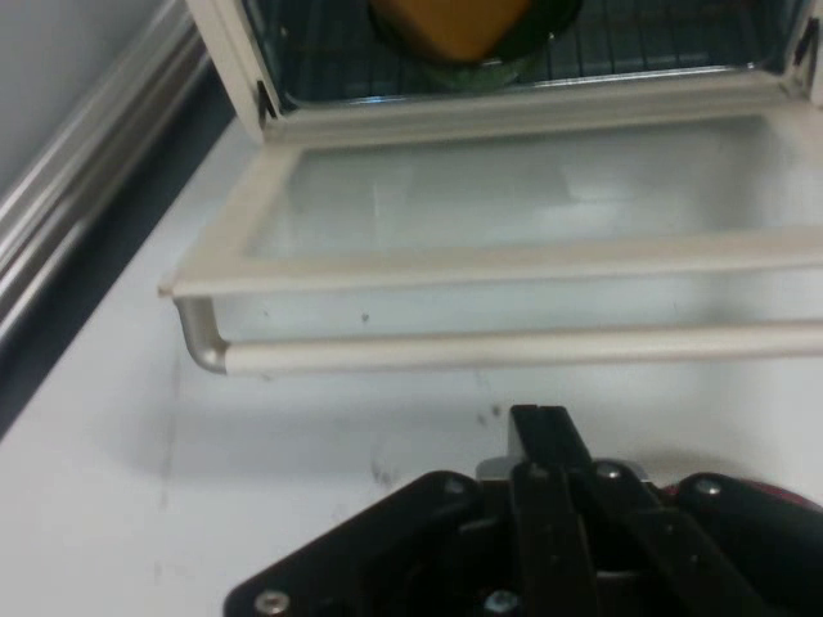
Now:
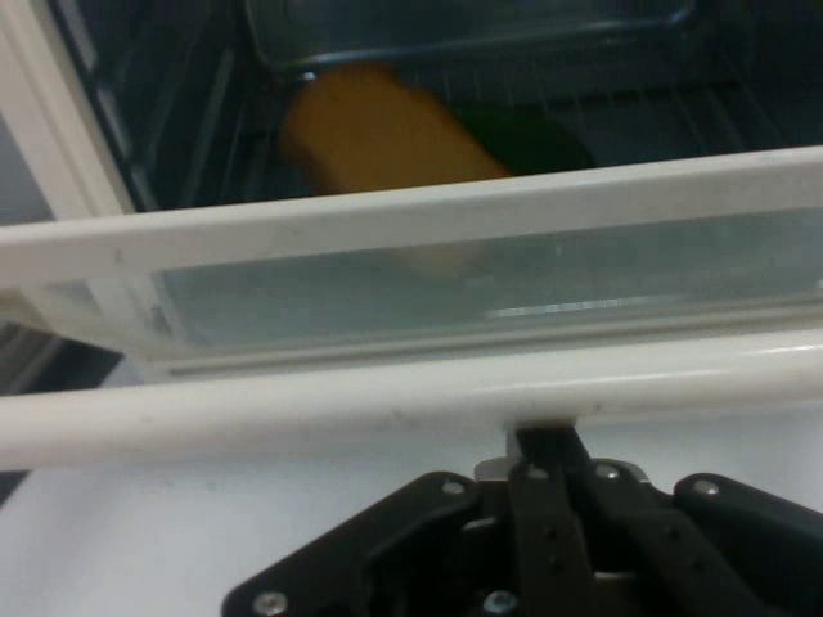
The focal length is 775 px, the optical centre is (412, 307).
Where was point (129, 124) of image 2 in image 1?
out of view
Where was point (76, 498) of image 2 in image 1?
[211, 217]
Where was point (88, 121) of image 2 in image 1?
out of view
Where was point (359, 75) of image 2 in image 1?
out of view
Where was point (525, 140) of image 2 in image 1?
out of view
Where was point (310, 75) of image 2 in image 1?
out of view
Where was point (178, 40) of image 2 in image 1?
out of view
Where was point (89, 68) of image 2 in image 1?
out of view
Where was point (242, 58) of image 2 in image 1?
out of view
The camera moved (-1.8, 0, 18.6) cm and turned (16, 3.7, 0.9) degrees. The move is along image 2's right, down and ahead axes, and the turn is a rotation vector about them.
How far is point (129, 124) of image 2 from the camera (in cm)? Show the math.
In image 1: out of view, so can't triangulate
Depth ~ 39.3 cm
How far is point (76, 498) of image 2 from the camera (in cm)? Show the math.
In image 1: (211, 217)
Lens distortion: small
Corrected for the turn = (211, 217) rotated by (-16, -3.7, -0.9) degrees = (155, 439)
Shift in x = 155 - 76 = 79 px
Pixels from centre = 155 - 412 = -257 px
Depth = (focal length * move right - pixels from centre * move ahead) / shift = (775 * (-1.8) - (-257) * 18.6) / 79 = (-1395 - (-4780.2)) / 79 = 3385.2 / 79 = 42.9 cm
